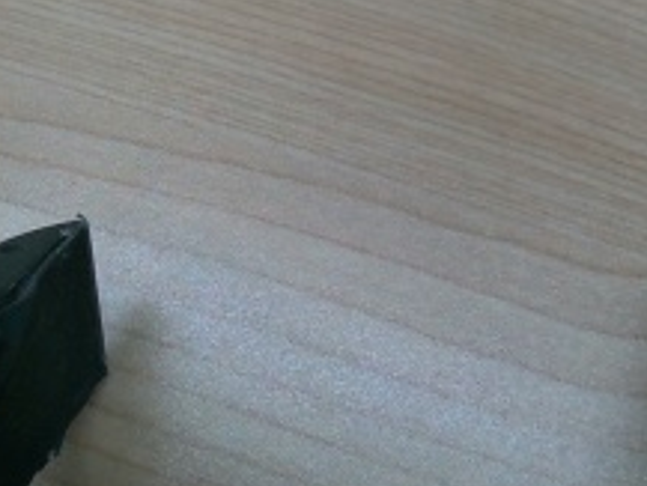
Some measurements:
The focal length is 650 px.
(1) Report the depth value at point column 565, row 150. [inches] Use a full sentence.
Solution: The camera is separated from point column 565, row 150 by 4.4 inches.
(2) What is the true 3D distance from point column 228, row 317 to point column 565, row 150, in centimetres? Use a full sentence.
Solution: The distance of point column 228, row 317 from point column 565, row 150 is about 6.5 centimetres.
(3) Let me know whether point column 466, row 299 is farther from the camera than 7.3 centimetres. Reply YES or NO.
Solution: YES
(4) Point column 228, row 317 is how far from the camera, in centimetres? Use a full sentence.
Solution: Relative to the camera, point column 228, row 317 sits at a depth of 10.3 centimetres.
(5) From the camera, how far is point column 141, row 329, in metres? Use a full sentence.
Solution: The distance from the camera to point column 141, row 329 is 0.102 metres.
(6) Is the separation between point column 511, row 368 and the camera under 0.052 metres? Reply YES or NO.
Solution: NO
